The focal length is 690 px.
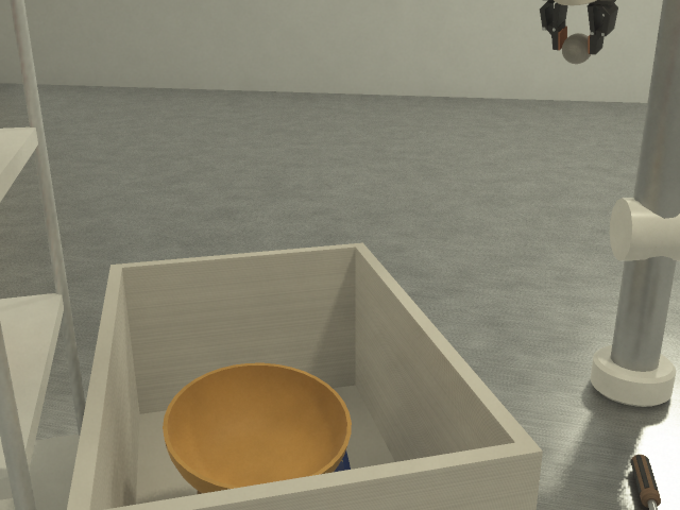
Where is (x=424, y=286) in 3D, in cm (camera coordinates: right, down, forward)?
(13.1, 4.9, 106.9)

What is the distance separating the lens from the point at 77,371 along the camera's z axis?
2.153ft

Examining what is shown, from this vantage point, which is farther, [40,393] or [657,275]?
[657,275]

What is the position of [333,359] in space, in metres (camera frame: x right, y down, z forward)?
(-0.008, 0.117, 0.769)

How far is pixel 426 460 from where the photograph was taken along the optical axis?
1.277ft

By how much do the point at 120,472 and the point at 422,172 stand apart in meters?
1.383

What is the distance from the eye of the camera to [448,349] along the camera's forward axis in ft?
1.687

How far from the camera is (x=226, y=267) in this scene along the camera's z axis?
0.703 m

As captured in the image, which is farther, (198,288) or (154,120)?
(154,120)

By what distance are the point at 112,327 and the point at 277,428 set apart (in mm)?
155

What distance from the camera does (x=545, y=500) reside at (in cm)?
60.8

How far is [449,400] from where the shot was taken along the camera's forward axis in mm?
502

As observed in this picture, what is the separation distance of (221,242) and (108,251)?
0.198m

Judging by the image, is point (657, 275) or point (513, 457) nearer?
point (513, 457)

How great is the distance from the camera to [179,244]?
4.132 feet

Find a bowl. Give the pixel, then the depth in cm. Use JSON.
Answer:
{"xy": [255, 427], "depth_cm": 54.2}

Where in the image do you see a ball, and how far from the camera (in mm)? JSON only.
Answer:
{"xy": [576, 48], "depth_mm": 978}

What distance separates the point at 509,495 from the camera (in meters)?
0.402

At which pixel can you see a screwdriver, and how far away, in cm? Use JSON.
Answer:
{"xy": [645, 481], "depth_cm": 60.6}

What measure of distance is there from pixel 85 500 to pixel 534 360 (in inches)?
24.08
